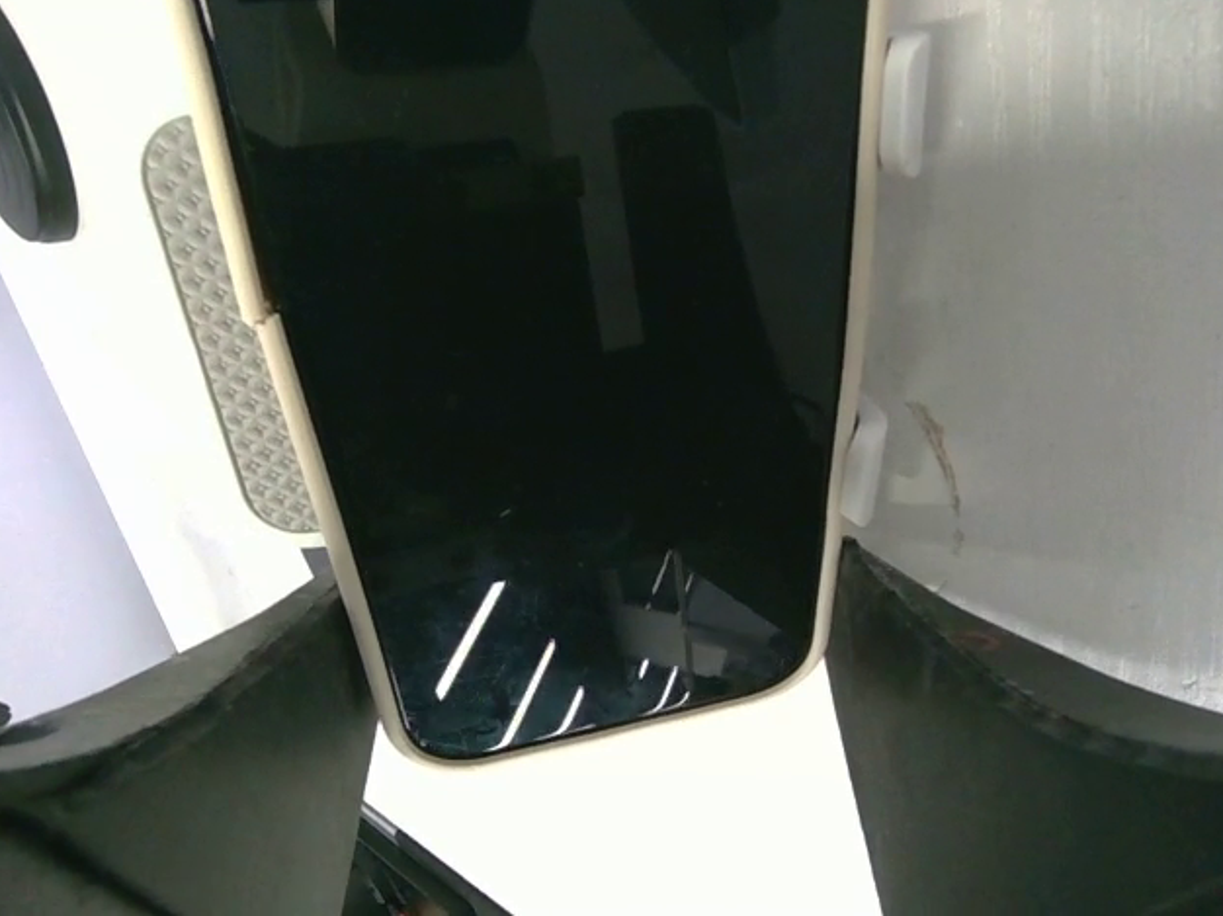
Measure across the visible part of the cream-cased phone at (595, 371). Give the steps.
Physical span: about 7.0 cm
Endpoints: (295, 371), (843, 371)
Apparent span = 843 - 295 = 548 px
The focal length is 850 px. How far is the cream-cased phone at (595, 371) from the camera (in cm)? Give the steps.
Depth = focal length * physical span / apparent span = 850 * 7.0 / 548 = 10.9 cm
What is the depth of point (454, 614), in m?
0.120
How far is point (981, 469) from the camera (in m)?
0.127
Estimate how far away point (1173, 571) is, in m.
0.113
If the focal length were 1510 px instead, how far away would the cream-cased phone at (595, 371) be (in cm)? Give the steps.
Depth = focal length * physical span / apparent span = 1510 * 7.0 / 548 = 19.3 cm
